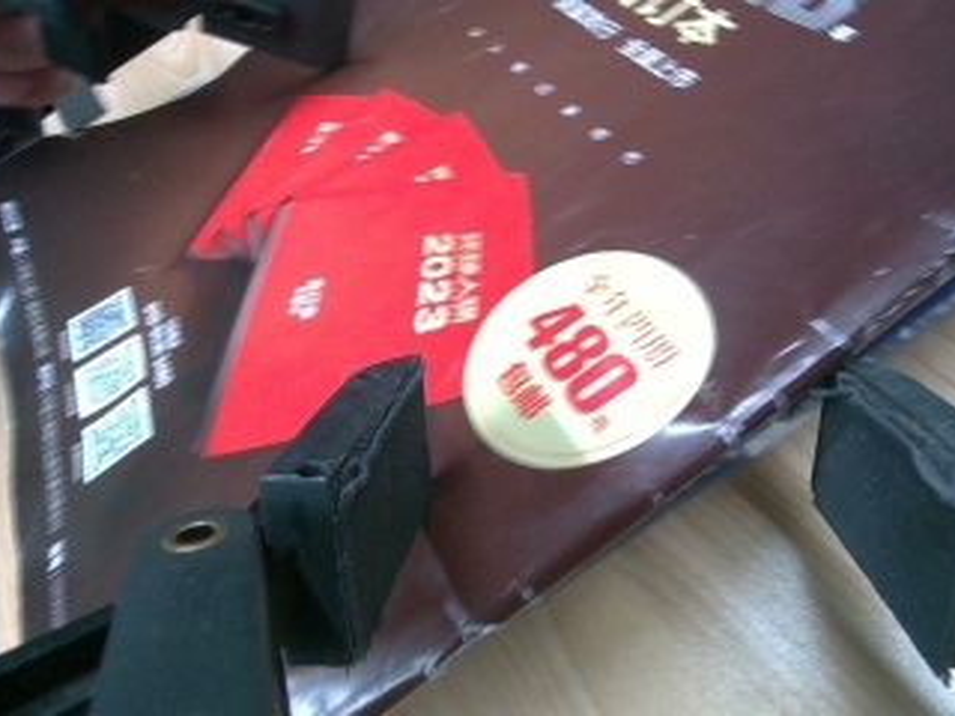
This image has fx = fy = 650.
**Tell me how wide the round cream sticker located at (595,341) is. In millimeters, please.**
Approx. 46 millimeters.

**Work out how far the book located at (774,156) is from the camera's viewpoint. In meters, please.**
Approx. 0.125 meters.

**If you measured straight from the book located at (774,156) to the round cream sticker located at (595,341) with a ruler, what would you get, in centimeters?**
Approx. 5.1 centimeters.

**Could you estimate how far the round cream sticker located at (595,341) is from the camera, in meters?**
Approx. 0.115 meters.

